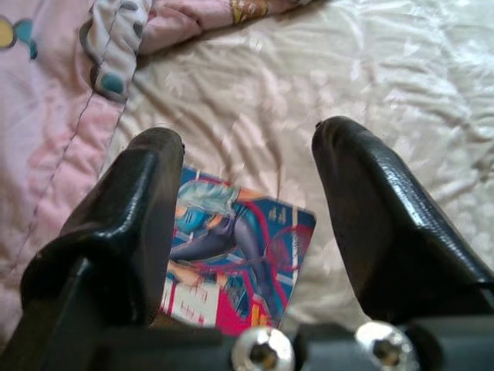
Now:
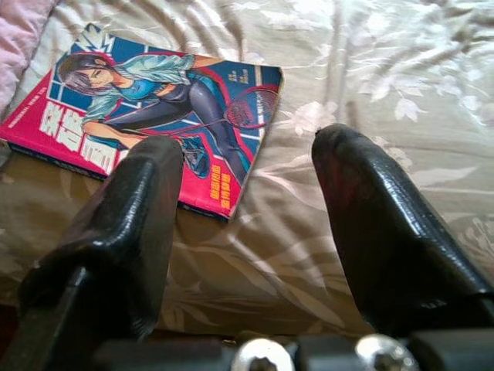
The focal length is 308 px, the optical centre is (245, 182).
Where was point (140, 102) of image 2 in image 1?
[192, 232]
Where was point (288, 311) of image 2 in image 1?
out of view
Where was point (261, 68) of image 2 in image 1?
[297, 208]
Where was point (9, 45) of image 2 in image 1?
[85, 168]
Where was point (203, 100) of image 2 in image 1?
[246, 234]
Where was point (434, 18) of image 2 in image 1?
[456, 144]
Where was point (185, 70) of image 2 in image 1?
[231, 200]
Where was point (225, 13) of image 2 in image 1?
[266, 130]
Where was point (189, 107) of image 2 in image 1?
[234, 241]
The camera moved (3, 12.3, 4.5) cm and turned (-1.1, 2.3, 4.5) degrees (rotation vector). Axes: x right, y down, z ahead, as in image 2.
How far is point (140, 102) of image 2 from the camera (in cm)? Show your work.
Match in image 1: (192, 232)
Lens distortion: small
Without the rotation = (192, 232) rotated by (1.1, -2.3, -4.5) degrees = (183, 231)
Parallax in y = 231 - 102 = 129 px
Pixels from centre = 231 - 182 = 49 px
Depth = (focal length * move down - pixels from centre * move ahead) / parallax = (308 * 12.3 - 49 * 4.5) / 129 = (3788.4 - 220.5) / 129 = 3567.9 / 129 = 27.7 cm
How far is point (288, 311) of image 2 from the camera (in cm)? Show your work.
Match in image 1: out of view, so can't triangulate
Depth ~ 26.6 cm
